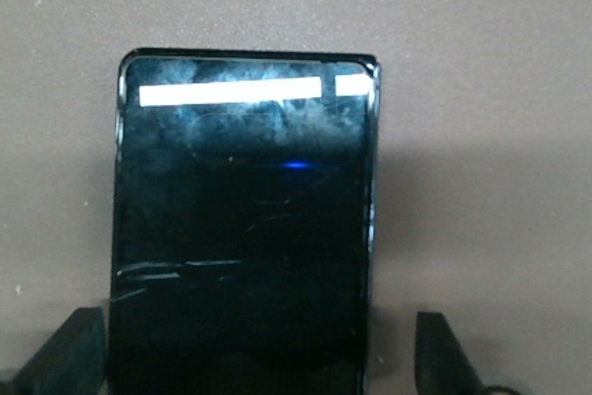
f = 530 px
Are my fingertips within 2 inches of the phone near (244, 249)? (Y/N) Y
